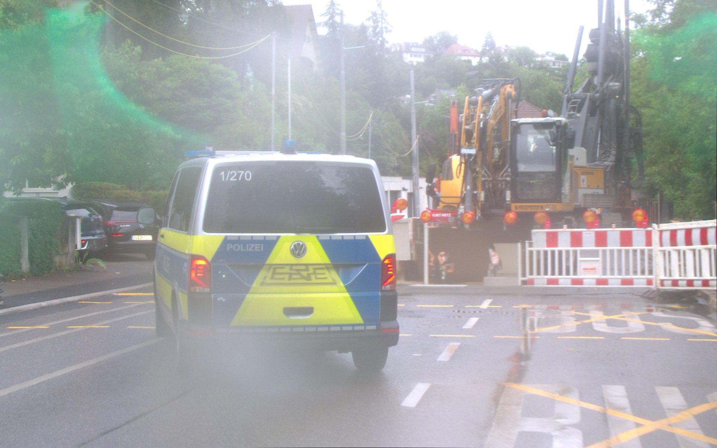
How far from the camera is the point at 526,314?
17.2 m

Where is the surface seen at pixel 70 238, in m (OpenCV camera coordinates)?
(-5.70, 0.37, 25.54)

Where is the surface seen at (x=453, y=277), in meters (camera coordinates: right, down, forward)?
(1.63, 0.97, 21.44)

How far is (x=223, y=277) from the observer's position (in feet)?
32.9

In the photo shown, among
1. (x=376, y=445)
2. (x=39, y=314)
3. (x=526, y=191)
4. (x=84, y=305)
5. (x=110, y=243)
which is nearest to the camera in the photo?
(x=376, y=445)

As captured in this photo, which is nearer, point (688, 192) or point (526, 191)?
point (526, 191)

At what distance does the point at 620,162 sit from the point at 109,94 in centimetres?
2957

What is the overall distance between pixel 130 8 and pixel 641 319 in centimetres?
3410

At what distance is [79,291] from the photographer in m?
21.4

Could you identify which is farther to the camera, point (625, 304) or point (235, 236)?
point (625, 304)

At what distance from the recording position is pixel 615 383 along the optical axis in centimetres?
1074

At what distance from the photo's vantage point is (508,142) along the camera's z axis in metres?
26.2

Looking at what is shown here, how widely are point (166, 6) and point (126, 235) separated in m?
15.0

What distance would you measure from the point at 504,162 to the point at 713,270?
27.9 ft

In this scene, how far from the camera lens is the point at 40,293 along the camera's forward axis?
20.6 m

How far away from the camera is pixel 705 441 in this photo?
27.2 ft

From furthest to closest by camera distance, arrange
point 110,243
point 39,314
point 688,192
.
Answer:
point 688,192 → point 110,243 → point 39,314

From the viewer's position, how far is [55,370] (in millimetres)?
11429

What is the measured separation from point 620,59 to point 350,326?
1649 inches

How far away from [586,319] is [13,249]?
37.4 feet

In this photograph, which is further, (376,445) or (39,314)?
(39,314)

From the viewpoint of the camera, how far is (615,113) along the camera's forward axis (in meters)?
49.6

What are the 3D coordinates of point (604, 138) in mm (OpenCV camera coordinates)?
(9524, -3094, 49071)
